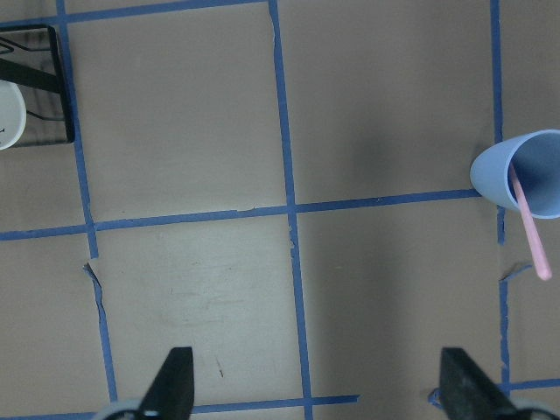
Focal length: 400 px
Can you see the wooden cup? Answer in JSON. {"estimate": false}
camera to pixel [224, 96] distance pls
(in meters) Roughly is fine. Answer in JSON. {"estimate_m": 0.46}
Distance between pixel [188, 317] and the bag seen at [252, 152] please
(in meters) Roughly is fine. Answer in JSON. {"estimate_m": null}
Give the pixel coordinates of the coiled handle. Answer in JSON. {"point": null}
